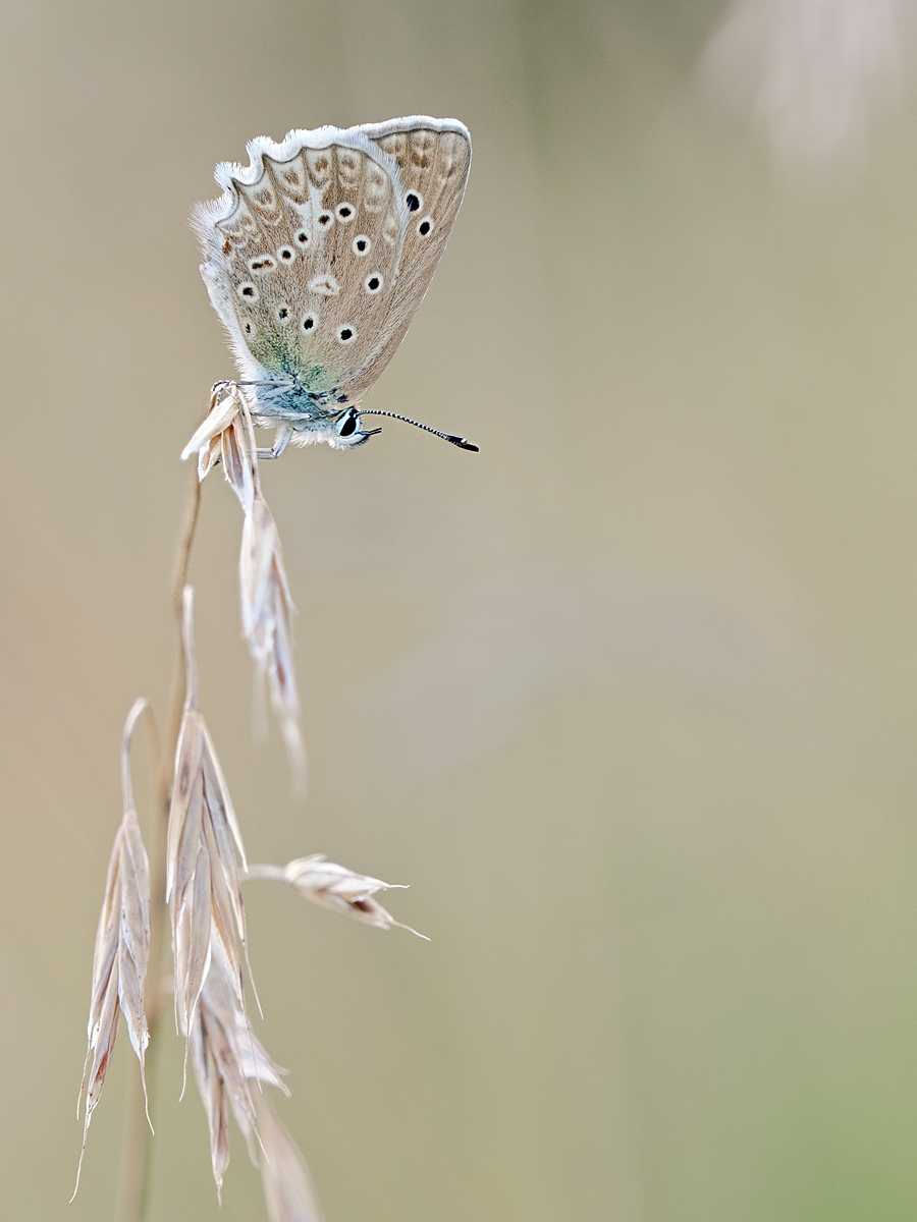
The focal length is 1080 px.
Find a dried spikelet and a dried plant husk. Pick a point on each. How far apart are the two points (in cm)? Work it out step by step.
Dried spikelet: pixel (118, 946), depth ≈ 5.0 cm
Dried plant husk: pixel (203, 854), depth ≈ 5.0 cm
Difference across the image ≈ 0.6 cm
Depth difference = 5.0 - 5.0 = 0.0 cm
Distance = √(difference across the image² + depth difference²) = √(0.6² + 0.0²) = 0.6 cm
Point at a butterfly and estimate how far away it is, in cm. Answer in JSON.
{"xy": [329, 264], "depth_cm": 6.5}
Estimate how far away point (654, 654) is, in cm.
7.8
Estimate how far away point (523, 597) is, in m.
0.084
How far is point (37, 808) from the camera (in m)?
0.087
